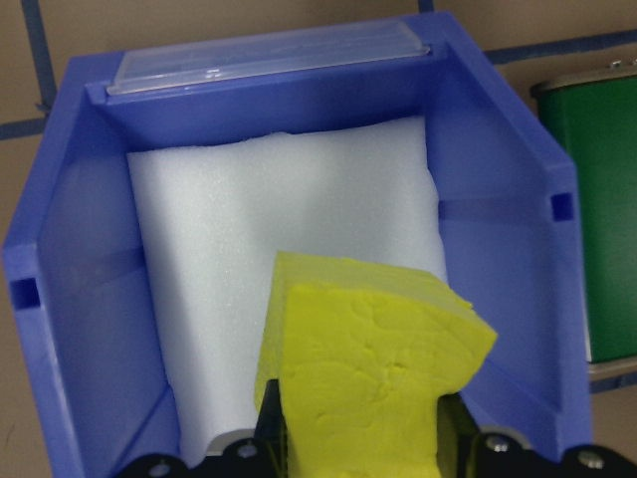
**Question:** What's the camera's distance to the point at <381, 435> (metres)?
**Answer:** Roughly 0.145 m from the viewpoint.

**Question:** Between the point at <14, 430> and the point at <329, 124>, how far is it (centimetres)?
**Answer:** Best guess: 29.6 cm.

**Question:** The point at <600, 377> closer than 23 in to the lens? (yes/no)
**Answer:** yes

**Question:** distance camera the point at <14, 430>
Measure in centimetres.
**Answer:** Maybe 31.3 cm.

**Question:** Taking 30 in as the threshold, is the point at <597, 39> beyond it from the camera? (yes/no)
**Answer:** no

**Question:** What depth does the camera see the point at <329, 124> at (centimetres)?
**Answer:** The depth is 28.8 cm.

